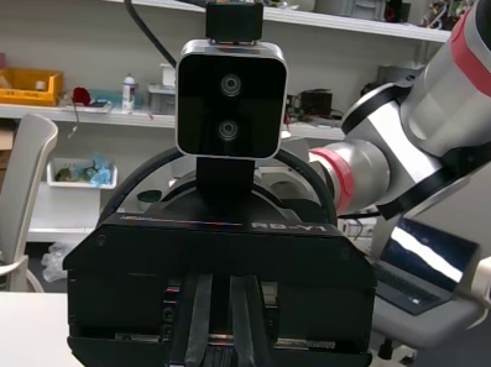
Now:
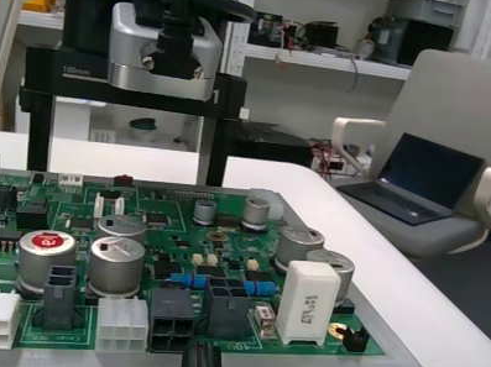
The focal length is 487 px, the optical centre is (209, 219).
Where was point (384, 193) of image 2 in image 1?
[386, 277]
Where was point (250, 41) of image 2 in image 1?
hidden
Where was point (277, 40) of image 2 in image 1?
hidden
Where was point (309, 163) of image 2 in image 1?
hidden
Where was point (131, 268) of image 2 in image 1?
out of view
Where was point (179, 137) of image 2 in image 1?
hidden
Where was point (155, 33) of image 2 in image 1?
out of view
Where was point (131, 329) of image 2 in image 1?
out of view
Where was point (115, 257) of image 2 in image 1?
out of view
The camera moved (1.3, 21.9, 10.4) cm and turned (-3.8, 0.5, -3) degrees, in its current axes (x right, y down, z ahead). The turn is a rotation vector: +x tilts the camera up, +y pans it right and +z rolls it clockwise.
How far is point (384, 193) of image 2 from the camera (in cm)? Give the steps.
In image 1: (386, 277)
Lens distortion: small
Corrected for the turn = (386, 277) rotated by (3.8, -0.5, 3) degrees = (378, 253)
Parallax in y = 253 − 193 = 60 px
Pixels from centre = 253 − 219 = 34 px
Depth = (focal length × move down − pixels from centre × move ahead) / parallax = (487 × 21.9 − 34 × 10.4) / 60 = (10665.3 − 353.6) / 60 = 10311.7 / 60 = 171.9 cm
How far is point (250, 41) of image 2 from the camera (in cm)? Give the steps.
In image 1: hidden, so can't triangulate
Depth by eye ≈ 246.6 cm
